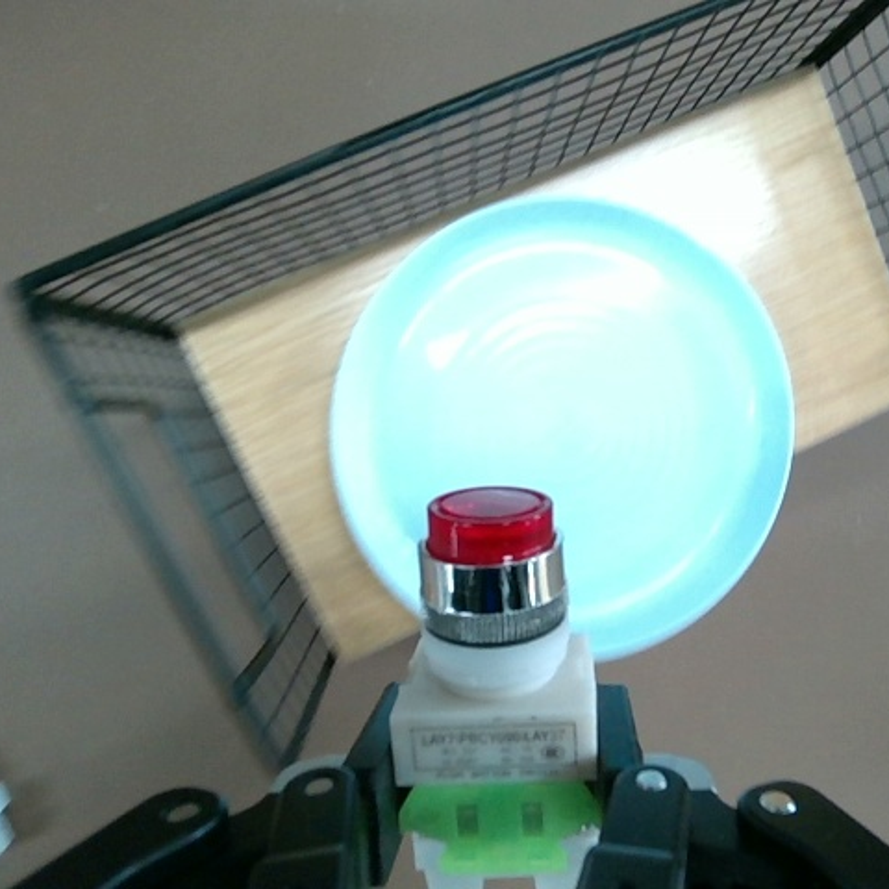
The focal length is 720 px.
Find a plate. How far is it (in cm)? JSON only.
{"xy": [560, 347], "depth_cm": 30.2}
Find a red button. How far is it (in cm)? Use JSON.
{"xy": [478, 526], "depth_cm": 12.1}
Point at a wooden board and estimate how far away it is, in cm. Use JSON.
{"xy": [754, 175], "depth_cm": 31.1}
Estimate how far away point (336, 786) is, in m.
0.114
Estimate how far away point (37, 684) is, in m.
0.430
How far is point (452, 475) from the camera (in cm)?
29.9
